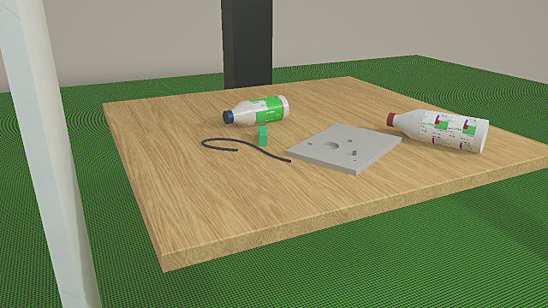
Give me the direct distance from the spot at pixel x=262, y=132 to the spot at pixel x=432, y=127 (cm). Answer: 34.3 cm
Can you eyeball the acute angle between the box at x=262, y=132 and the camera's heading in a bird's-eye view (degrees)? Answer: 3°
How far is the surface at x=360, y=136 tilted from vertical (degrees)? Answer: 90°
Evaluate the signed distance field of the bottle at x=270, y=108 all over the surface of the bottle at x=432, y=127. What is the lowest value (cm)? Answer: 22.5 cm
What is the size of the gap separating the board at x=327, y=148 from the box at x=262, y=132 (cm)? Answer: 5.6 cm
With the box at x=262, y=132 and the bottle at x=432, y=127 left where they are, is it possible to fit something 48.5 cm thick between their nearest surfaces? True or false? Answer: false
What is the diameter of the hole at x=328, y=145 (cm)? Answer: 4.4 cm
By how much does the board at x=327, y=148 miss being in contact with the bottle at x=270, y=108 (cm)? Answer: 10.9 cm
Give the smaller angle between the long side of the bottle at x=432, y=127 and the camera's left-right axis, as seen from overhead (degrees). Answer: 34°
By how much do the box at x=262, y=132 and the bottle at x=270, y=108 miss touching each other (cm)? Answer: 4.4 cm
